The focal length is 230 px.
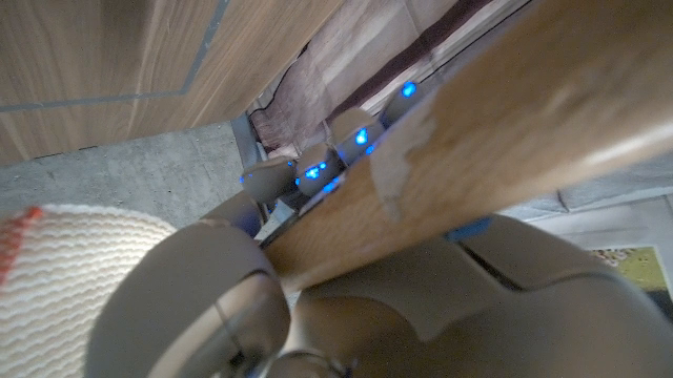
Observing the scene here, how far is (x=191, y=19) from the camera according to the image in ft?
1.182

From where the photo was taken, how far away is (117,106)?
47.3 centimetres

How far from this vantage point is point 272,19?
17.61 inches

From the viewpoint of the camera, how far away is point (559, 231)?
41.2 centimetres

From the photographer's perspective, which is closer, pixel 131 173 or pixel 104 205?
pixel 104 205

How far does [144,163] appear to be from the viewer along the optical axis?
648 millimetres

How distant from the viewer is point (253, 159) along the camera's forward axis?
0.847m

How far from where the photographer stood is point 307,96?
66.0 cm

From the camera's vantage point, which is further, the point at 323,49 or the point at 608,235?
the point at 323,49

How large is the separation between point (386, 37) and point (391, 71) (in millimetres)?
61

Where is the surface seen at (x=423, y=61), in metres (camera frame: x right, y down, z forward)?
(0.174, -0.233, 0.443)

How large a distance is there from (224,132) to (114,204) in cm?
37.2

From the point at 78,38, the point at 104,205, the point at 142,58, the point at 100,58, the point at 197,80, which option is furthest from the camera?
the point at 104,205

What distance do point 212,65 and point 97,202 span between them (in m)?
0.418

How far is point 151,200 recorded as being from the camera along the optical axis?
2.106ft

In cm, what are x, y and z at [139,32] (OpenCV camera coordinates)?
(-27.7, -21.7, 33.8)

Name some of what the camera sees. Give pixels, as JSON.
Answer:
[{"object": "broad wooden bar", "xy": [505, 138]}]

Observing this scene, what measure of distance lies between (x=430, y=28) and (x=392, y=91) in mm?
117
